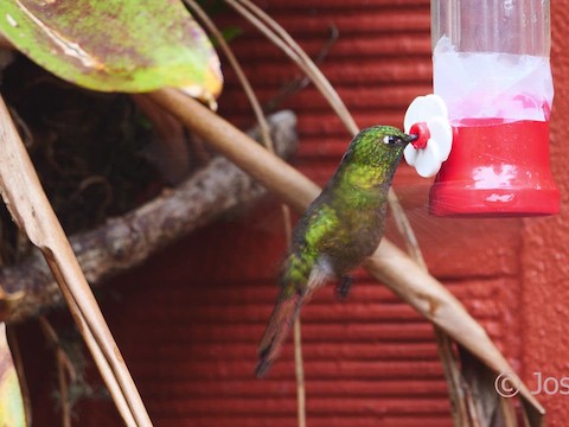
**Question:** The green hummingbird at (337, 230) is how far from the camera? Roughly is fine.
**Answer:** 59 centimetres

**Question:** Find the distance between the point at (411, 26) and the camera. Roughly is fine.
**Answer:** 69 centimetres

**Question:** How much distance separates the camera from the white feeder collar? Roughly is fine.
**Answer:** 53 centimetres

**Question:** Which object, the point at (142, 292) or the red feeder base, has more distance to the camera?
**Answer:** the point at (142, 292)

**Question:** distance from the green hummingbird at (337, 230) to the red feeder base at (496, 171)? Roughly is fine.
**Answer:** 8 centimetres

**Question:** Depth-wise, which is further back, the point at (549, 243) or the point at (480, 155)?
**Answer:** the point at (549, 243)

